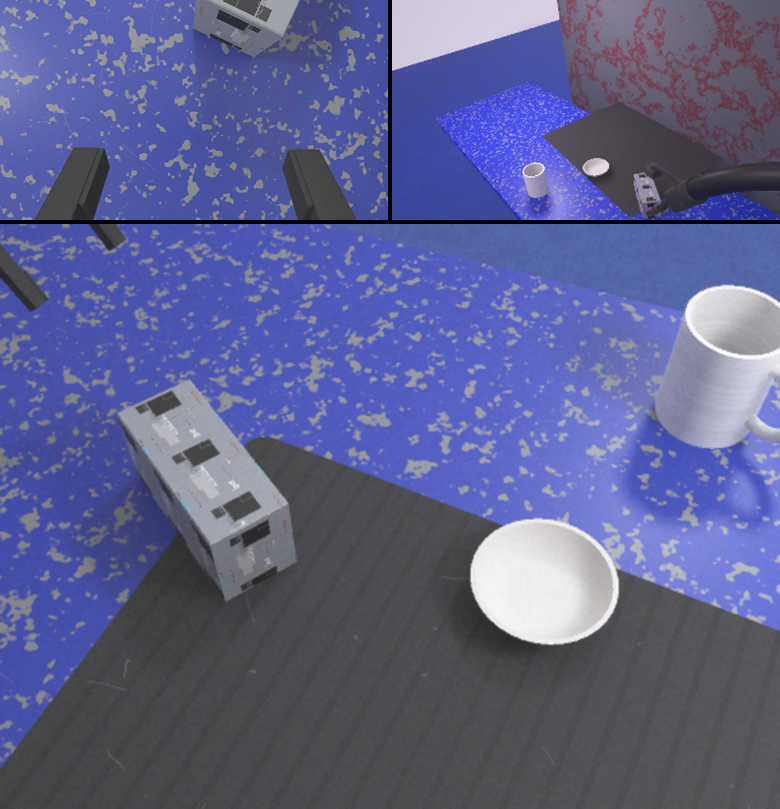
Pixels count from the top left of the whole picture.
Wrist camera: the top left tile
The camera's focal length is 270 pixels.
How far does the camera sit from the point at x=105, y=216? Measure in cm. approximately 20.9 centimeters
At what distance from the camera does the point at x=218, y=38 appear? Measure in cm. approximately 20.4 centimeters
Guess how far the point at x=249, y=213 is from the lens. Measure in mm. approximately 213 millimeters
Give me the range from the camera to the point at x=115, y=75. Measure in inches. approximately 8.2 inches
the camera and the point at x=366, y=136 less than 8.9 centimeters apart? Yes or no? no
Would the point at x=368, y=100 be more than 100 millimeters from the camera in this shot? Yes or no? yes
